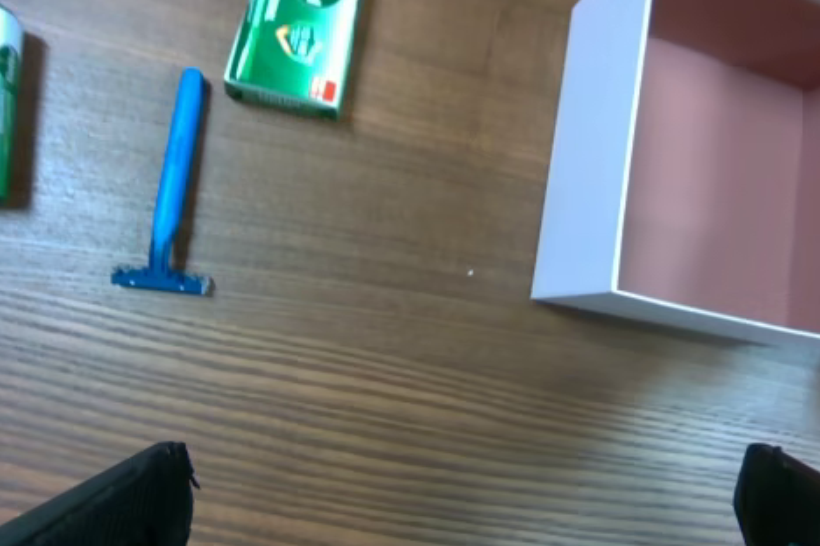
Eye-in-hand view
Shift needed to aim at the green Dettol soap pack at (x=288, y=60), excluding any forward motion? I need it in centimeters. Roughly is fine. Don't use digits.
left nine centimetres; up four centimetres
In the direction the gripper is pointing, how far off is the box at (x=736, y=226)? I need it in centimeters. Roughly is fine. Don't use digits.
twenty-eight centimetres
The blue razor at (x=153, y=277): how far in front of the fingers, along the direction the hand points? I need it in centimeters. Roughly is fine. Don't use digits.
seventeen centimetres
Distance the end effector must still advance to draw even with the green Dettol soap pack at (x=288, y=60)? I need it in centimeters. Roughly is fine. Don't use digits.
twenty-three centimetres
